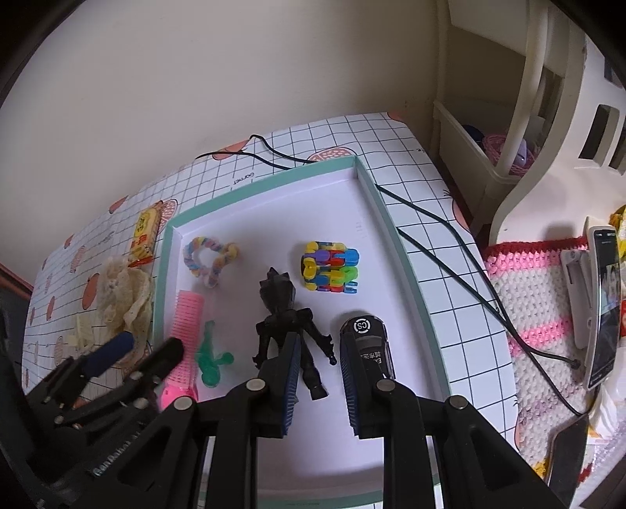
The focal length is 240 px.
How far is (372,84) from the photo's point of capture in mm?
297

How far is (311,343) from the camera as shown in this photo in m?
0.18

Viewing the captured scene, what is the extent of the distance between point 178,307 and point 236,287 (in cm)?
6.0

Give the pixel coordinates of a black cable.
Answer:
(445, 223)

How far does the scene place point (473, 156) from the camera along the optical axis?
0.811ft

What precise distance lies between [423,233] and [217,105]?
377mm

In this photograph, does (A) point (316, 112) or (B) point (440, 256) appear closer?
(B) point (440, 256)

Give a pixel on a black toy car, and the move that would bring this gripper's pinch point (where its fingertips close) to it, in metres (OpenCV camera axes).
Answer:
(366,337), offset (0.033, 0.006, 0.028)

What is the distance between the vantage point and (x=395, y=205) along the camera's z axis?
0.23m

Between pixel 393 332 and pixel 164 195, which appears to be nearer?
pixel 393 332

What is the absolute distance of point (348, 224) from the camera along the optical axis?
0.22 meters

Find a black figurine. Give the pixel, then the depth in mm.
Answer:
(286, 313), 171 mm

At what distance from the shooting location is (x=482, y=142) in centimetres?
27.3

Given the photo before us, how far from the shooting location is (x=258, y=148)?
0.32 meters

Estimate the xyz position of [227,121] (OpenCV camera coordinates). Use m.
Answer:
(-0.155, -0.270, 0.339)

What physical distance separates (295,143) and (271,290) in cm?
23.2

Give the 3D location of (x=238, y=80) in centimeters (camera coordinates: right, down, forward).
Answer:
(-12.3, -30.8, 27.3)

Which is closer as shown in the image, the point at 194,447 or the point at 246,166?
the point at 194,447

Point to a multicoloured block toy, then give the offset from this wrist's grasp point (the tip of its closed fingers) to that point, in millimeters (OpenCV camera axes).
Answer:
(331, 270), offset (10, -39, 46)

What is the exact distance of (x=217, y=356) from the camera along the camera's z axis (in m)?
0.19

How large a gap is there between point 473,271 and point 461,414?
0.540 feet
